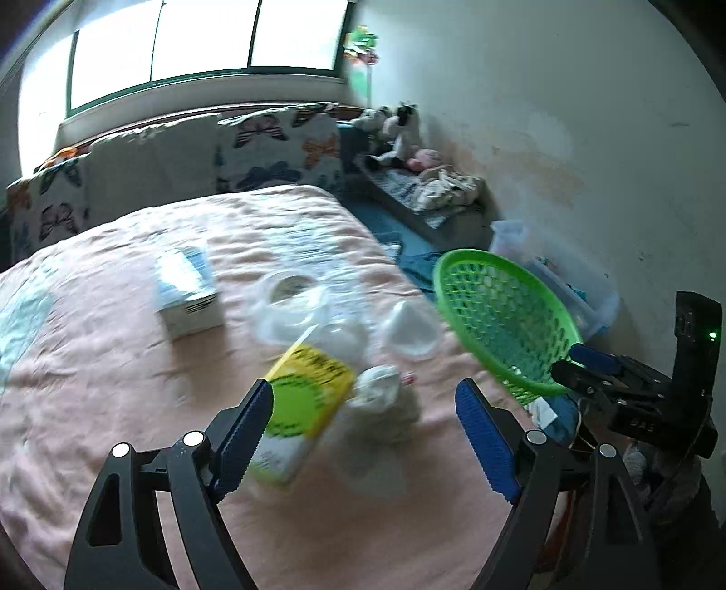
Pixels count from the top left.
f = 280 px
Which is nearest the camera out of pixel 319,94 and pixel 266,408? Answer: pixel 266,408
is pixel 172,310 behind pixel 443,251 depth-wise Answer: no
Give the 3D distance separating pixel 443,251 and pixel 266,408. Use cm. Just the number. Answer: 104.4
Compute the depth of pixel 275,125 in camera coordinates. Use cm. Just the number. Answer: 91.8
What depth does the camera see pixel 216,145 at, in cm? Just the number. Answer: 84.7
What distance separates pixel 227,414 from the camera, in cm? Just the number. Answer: 8.6
